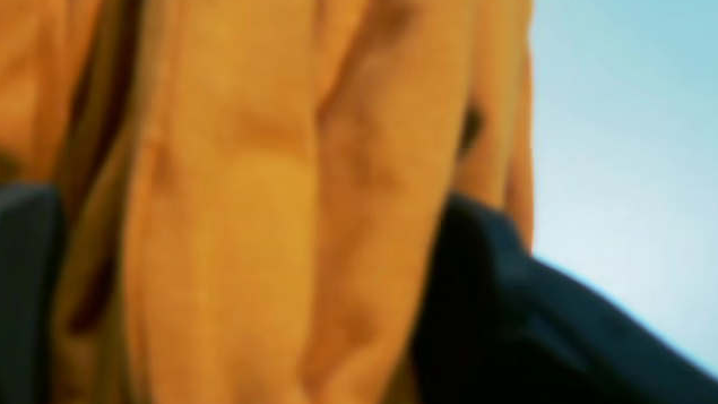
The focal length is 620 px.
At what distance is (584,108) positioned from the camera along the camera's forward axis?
0.169 m

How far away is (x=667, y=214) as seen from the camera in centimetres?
16.3

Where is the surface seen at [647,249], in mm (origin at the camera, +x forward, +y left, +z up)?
(159, -64, -12)

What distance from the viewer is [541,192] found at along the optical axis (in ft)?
0.522

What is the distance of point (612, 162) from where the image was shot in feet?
0.542

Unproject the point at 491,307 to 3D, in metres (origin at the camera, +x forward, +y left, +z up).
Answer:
(0.076, -0.015, -0.012)

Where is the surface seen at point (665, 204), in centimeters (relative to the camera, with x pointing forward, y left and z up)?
(16.4, -6.9, -0.2)

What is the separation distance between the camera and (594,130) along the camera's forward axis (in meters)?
0.167

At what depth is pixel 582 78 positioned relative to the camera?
0.564ft

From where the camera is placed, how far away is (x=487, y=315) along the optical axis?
0.250ft

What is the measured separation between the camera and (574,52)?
0.572ft

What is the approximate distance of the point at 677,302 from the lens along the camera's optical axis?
15.5 centimetres
